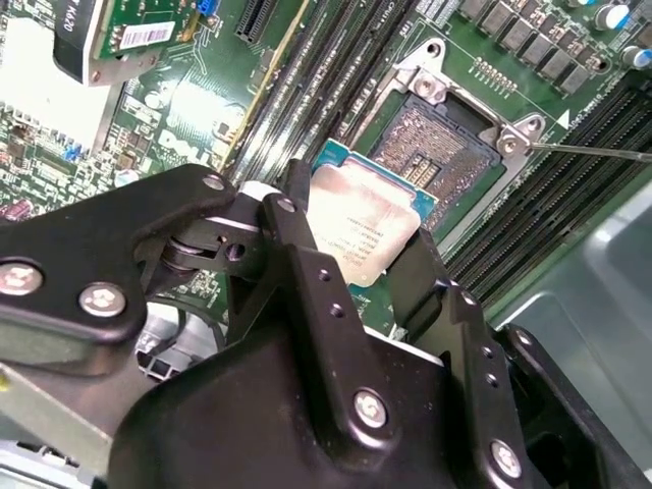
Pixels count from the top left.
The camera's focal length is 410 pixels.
* **range the open socket at 449,154 to the point at 392,109:** 3.3 centimetres.
* **range delta the open socket at 449,154 minus the cpu at 372,208:** 4.2 centimetres.
* **the point at 623,205 camera range:** 19.1 centimetres.
* **the point at 312,37/the point at 132,241 farther from lens:** The point at 312,37.
* **shallower of the point at 518,320 and the point at 392,109:** The point at 392,109.
* **the point at 527,163 distance from viewpoint:** 18.5 centimetres.
* **lens-to-point at 164,314 distance:** 26.8 centimetres.
